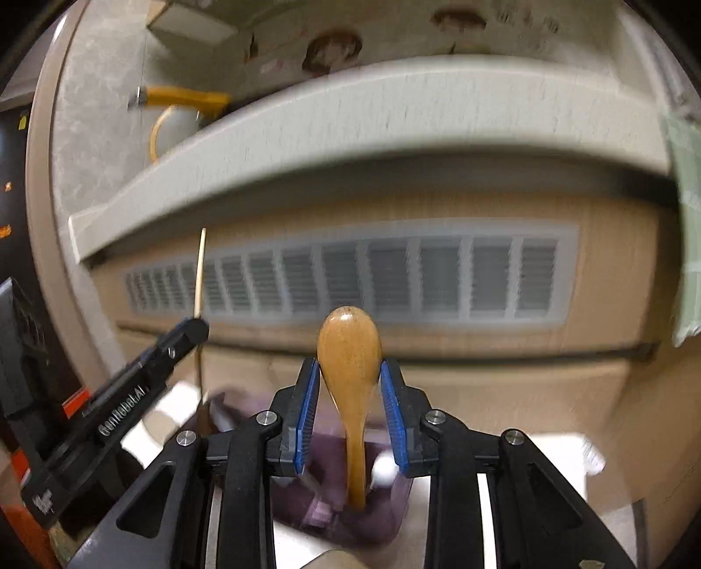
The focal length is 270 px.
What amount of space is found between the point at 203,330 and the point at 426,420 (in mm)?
159

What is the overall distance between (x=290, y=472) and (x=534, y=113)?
0.207 metres

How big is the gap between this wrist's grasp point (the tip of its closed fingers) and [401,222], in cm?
11.0

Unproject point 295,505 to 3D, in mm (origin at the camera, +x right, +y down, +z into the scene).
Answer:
(-34, 133, 131)

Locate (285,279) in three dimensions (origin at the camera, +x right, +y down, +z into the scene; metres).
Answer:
(-0.056, -0.016, 0.232)

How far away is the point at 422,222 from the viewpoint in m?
0.178

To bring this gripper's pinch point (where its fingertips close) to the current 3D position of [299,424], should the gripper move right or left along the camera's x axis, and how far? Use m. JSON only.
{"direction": "left", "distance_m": 0.017}

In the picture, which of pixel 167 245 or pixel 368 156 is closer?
pixel 368 156

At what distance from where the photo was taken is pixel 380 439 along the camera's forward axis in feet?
0.532

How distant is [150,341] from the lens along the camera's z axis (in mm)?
386

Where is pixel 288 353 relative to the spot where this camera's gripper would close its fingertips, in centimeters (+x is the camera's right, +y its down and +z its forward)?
(-6.5, 2.3, 14.6)

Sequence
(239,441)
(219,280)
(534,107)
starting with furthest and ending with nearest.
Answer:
1. (219,280)
2. (534,107)
3. (239,441)

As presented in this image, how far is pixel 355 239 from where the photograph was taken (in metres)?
0.198

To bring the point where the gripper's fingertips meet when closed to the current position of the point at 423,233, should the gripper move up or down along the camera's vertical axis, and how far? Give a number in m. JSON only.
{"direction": "up", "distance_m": 0.081}

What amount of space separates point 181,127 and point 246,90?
303 mm

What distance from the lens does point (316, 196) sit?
0.637 ft

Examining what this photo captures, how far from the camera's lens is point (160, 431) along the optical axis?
0.955ft

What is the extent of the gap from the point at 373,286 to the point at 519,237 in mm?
118

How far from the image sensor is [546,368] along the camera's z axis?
192 millimetres

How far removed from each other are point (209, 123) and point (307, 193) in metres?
0.396

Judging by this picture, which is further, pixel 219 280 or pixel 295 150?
pixel 219 280

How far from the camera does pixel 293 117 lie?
14.9 centimetres

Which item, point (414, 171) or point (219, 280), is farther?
point (219, 280)

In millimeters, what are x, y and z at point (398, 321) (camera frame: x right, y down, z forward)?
(39, 19, 214)

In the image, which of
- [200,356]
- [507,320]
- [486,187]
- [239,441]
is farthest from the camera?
[200,356]

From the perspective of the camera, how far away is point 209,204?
0.745ft

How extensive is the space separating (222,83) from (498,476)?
1.163 metres
